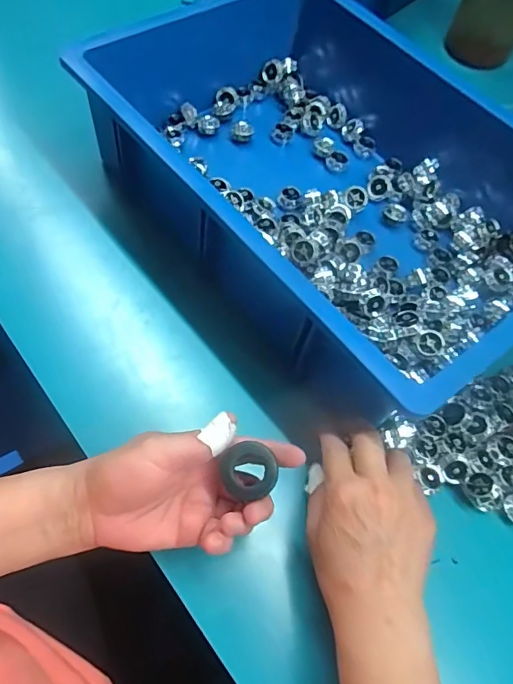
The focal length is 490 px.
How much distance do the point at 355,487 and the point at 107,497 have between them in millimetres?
161

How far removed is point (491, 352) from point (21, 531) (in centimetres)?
33.4

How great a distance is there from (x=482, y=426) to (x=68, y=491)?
0.331m

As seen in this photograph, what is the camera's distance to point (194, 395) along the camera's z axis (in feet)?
1.372

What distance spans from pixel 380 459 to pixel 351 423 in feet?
0.184

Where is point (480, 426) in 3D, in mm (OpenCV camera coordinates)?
(183, 75, 422)

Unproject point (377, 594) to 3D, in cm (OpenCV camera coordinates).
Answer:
(7.3, 15.7, 29.4)

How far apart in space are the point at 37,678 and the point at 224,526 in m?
0.161

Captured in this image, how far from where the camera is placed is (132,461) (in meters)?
0.293

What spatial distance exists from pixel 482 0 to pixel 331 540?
80.8 centimetres

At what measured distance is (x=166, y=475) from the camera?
0.300 meters

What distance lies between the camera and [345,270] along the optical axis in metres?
0.457

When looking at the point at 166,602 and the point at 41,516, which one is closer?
the point at 41,516

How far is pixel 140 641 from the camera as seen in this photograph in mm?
487

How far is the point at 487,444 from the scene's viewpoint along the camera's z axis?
0.424m

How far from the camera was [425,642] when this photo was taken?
0.281m

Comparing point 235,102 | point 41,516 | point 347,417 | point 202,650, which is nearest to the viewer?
point 41,516

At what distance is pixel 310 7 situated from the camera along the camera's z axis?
25.26 inches

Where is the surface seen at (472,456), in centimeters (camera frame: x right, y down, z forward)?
(17.8, 10.1, 42.1)

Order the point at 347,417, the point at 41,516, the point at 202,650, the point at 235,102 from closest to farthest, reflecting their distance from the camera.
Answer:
1. the point at 41,516
2. the point at 347,417
3. the point at 202,650
4. the point at 235,102

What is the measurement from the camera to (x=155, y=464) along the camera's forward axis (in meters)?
0.293
